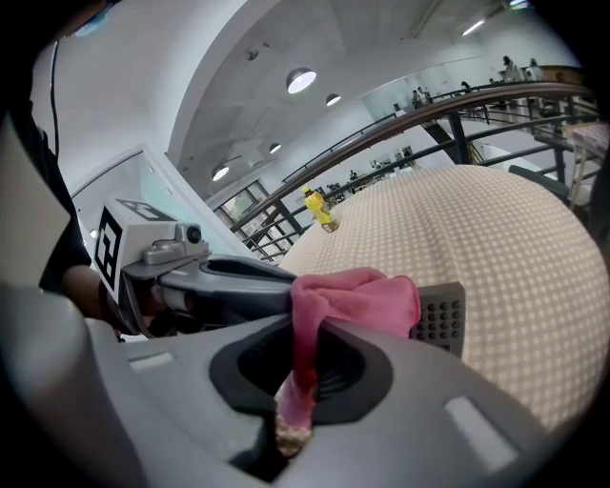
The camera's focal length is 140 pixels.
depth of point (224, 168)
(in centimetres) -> 315.3 centimetres.
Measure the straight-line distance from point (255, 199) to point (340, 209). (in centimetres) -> 642.3 centimetres.
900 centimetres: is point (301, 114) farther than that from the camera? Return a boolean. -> False
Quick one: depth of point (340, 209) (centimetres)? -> 70.2 centimetres.
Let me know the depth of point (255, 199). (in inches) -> 248.9 inches.
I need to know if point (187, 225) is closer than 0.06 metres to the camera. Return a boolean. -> False
